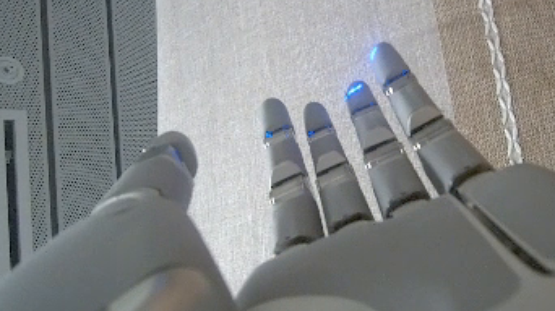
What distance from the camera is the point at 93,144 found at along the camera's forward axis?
1.336 metres

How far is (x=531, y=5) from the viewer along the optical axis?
306 millimetres

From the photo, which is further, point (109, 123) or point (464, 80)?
point (109, 123)

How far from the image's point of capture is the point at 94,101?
4.395 feet

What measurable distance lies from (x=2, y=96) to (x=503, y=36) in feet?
4.275

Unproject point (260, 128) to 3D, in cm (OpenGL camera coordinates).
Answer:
(-1.9, 3.6, -52.5)

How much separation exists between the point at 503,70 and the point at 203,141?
1.413ft

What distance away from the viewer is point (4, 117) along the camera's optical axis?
117.7cm

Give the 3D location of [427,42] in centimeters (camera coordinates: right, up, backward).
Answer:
(16.8, 11.5, -37.5)

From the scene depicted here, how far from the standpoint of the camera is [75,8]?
4.297 ft

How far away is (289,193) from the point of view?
12.8 cm

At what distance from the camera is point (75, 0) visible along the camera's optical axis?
131.0cm

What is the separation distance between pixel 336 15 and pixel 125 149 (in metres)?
1.131

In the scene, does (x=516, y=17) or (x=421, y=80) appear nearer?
(x=516, y=17)

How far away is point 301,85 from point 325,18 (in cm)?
8.6

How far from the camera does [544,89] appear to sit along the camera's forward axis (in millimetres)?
298

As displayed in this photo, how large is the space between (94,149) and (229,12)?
37.27 inches

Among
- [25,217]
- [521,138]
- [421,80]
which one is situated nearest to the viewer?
[521,138]

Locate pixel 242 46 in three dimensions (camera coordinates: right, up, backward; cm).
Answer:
(-4.7, 15.1, -55.0)

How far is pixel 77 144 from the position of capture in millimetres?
1307

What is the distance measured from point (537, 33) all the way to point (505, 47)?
0.030m

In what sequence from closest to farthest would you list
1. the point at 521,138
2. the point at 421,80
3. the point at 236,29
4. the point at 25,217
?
the point at 521,138
the point at 421,80
the point at 236,29
the point at 25,217

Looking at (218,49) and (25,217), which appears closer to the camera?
(218,49)
